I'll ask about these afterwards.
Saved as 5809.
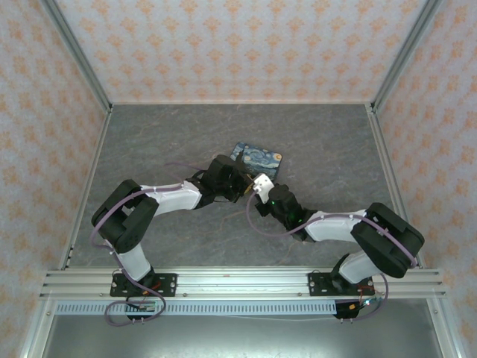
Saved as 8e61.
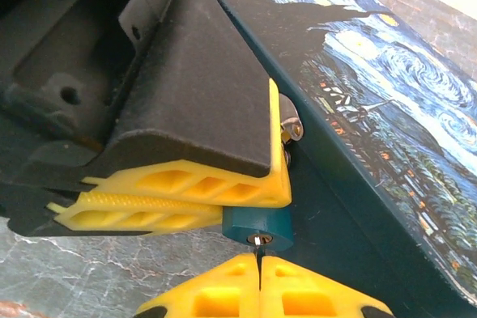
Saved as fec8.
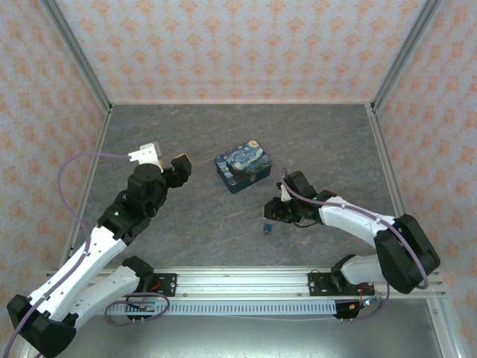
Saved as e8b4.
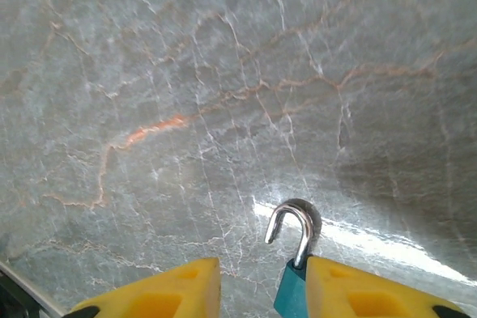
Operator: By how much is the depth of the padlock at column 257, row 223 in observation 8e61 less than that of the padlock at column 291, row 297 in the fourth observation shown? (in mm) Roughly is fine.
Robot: 32 mm
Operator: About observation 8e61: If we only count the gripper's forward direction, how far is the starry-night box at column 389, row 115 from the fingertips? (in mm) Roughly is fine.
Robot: 50 mm
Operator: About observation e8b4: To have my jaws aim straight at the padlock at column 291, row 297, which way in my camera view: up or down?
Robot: down
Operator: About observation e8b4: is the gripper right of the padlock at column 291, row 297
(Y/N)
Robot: N
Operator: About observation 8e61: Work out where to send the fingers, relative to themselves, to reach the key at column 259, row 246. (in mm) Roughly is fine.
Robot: left: 1 mm, then up: 0 mm, then forward: 11 mm
